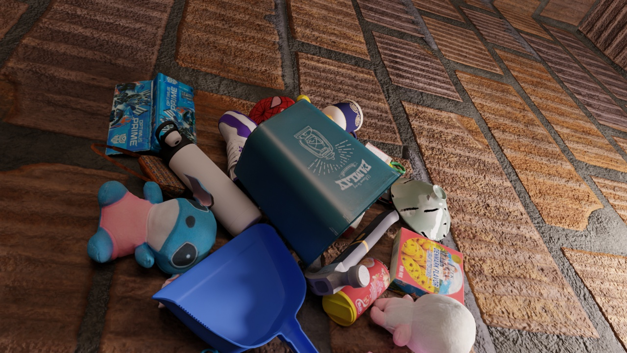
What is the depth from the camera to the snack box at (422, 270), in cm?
89.5
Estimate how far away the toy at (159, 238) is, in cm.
71.4
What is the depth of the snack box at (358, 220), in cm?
100.2
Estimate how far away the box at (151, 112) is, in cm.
94.7
